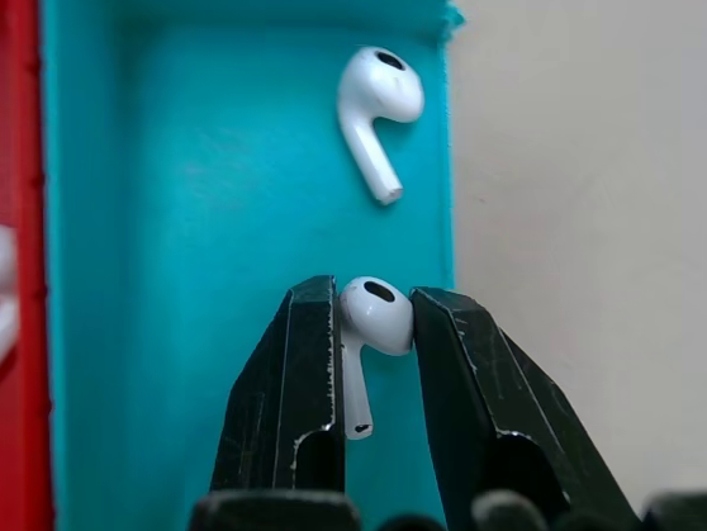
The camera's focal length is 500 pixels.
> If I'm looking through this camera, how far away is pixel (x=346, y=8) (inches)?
4.2 in.
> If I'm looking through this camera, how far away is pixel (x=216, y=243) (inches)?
4.2 in.
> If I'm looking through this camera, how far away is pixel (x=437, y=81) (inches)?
4.6 in.
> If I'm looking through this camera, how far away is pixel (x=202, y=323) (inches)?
4.2 in.
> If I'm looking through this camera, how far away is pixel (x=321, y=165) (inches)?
4.4 in.
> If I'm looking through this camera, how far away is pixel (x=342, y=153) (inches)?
4.5 in.
